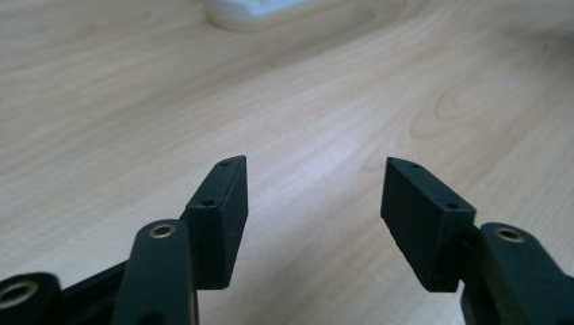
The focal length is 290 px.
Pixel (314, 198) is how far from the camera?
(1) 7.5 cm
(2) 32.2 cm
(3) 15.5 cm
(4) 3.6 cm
3
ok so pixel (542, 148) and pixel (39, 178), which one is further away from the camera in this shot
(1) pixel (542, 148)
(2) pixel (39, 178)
1
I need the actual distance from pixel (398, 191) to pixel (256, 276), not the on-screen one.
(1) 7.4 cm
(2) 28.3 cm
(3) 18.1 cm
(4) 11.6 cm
1
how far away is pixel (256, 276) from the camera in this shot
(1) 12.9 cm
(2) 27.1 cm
1
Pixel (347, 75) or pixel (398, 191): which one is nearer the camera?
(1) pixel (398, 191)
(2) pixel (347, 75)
1
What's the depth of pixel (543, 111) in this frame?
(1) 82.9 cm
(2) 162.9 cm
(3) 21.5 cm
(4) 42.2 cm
3
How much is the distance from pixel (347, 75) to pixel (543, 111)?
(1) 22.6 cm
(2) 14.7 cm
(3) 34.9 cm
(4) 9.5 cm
2
